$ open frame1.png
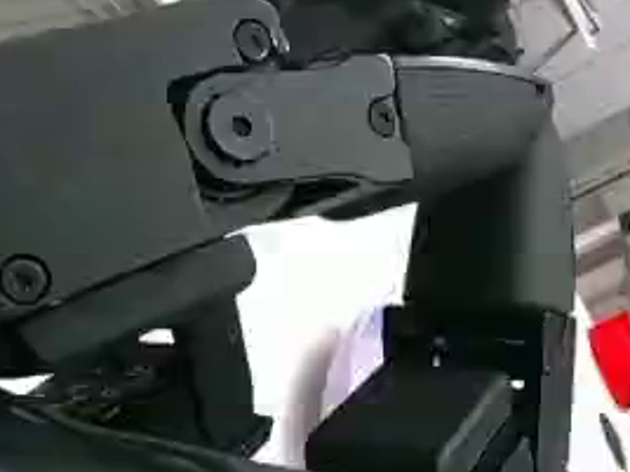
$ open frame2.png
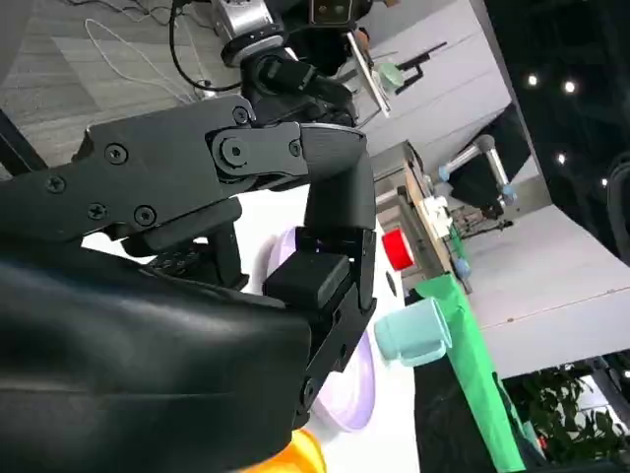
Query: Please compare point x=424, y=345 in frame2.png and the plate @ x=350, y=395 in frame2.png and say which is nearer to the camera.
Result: plate @ x=350, y=395 in frame2.png
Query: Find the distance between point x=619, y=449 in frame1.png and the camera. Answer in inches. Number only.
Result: 31.3
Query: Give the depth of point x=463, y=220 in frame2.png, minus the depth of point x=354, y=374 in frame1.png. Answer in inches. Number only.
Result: 104.8
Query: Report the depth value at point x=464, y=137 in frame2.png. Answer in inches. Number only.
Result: 120.0
